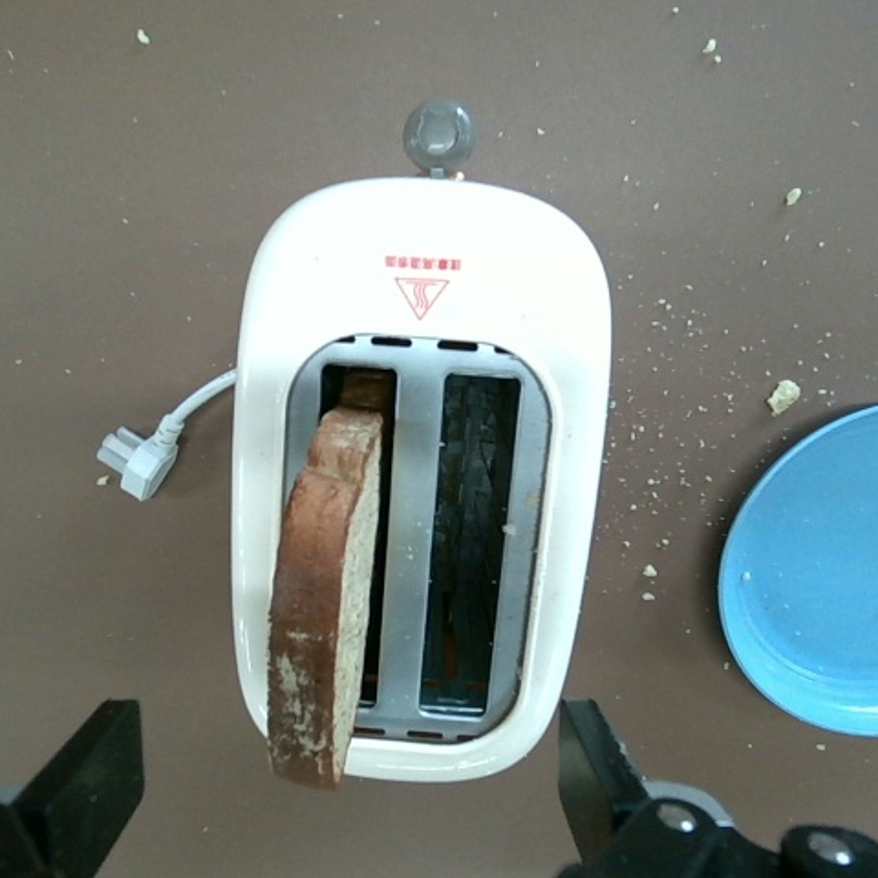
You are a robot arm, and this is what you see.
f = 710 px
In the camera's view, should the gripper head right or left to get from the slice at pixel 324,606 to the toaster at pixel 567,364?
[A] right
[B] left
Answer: A
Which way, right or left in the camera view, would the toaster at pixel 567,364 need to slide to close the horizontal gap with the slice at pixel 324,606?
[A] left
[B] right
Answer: A
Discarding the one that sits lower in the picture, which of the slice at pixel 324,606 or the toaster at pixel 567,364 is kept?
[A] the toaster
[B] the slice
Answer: A
